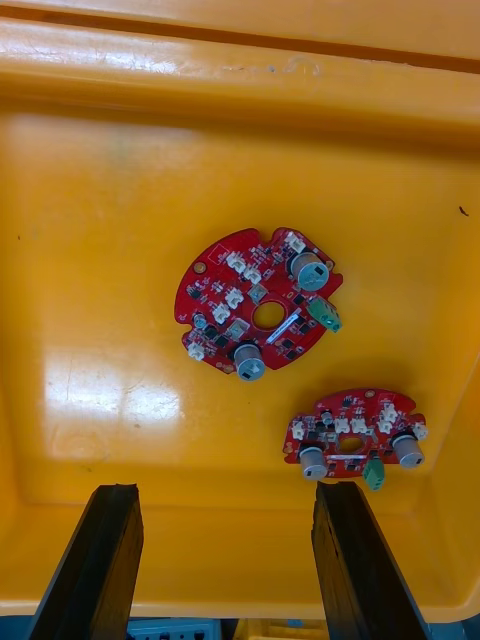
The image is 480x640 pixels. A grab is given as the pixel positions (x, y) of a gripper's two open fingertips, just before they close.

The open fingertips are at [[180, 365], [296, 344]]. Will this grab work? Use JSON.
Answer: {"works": true}

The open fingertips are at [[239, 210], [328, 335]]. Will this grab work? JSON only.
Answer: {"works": true}

